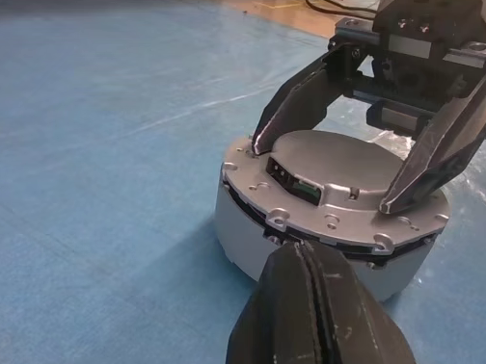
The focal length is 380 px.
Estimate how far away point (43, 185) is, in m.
0.185
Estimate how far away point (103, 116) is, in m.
0.256
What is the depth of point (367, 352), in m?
0.060
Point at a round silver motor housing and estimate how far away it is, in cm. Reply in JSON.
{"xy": [318, 187], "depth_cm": 13.4}
